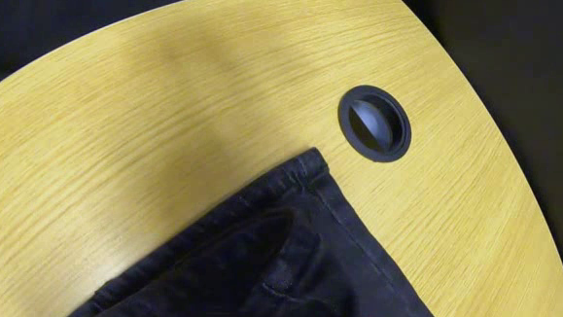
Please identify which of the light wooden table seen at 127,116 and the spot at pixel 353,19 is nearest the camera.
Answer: light wooden table seen at 127,116
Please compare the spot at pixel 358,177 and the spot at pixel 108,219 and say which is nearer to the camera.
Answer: spot at pixel 108,219
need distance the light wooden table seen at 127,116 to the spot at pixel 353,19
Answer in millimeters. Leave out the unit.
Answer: 210
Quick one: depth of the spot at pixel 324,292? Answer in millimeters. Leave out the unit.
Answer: 147
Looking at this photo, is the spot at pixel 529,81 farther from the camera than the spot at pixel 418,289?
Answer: yes
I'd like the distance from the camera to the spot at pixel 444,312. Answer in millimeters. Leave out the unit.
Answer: 176
